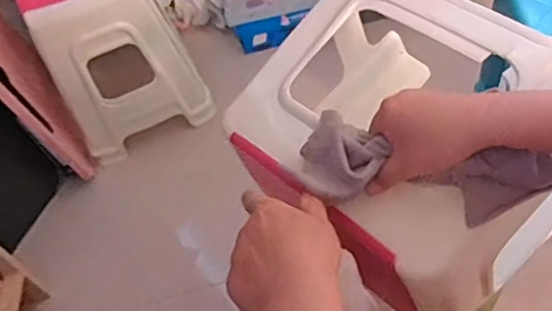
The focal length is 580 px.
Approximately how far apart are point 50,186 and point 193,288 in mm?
343

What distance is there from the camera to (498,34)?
0.535 m

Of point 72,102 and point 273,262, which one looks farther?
point 72,102

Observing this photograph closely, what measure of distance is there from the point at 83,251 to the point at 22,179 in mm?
193

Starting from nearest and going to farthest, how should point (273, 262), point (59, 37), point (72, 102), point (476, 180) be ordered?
point (273, 262) < point (476, 180) < point (59, 37) < point (72, 102)

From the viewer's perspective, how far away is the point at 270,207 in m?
0.461

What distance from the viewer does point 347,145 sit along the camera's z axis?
0.501 metres

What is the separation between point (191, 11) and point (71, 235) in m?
0.587

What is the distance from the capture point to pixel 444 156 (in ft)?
1.494

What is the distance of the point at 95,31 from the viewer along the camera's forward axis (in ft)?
3.522

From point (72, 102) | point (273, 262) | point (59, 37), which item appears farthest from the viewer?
point (72, 102)

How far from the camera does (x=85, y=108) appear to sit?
1180 millimetres

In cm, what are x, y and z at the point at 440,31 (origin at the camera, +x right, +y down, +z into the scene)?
(16.8, -12.6, 56.7)

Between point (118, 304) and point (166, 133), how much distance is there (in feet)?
1.091

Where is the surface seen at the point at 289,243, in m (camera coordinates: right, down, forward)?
(0.012, 0.060, 0.422)

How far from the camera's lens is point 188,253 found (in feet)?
3.925

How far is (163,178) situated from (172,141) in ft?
0.262

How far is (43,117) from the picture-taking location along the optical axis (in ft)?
3.695

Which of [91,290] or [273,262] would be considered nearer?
[273,262]

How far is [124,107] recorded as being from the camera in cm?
119.6

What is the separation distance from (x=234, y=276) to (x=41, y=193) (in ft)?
2.907

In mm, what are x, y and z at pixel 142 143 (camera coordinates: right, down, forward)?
(-259, -30, 1255)
